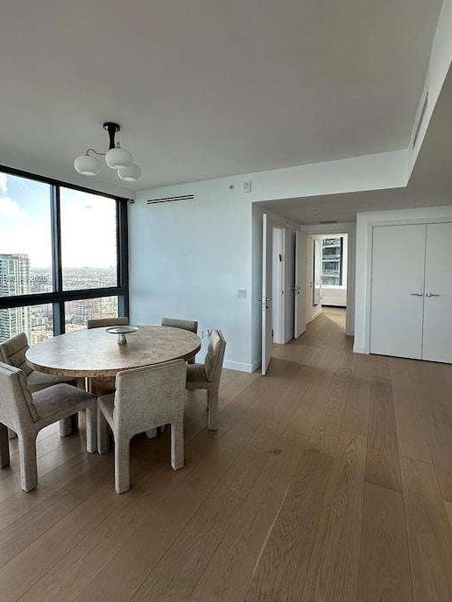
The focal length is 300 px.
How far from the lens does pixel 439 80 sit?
1.43 m

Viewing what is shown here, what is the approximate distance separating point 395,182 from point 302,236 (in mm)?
3488

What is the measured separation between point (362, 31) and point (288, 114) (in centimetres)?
90

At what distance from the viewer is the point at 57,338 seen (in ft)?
9.36

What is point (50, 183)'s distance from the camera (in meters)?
3.73

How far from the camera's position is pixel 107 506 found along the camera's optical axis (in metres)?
1.91

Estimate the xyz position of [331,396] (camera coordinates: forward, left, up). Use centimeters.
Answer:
(348, -114, -103)

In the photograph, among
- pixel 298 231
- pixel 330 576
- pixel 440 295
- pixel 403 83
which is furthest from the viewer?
pixel 298 231

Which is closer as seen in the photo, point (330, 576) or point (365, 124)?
point (330, 576)

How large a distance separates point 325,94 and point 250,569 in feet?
9.37

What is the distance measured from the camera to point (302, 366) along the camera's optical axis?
454 centimetres

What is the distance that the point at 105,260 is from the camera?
15.6 feet

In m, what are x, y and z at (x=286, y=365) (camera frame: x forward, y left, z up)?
(4.58, -0.86, -0.92)

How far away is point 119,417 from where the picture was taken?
1926 mm

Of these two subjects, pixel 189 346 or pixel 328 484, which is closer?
pixel 328 484

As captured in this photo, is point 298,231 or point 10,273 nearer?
point 10,273

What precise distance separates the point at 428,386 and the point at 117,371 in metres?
3.62

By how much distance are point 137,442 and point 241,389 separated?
4.52ft

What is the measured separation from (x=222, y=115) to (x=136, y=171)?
0.83 metres

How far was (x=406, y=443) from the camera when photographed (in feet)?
8.64

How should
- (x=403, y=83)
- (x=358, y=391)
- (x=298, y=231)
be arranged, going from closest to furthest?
(x=403, y=83) → (x=358, y=391) → (x=298, y=231)

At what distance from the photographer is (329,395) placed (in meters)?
3.51

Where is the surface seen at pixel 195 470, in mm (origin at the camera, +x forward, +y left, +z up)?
(2241, 221, -1186)
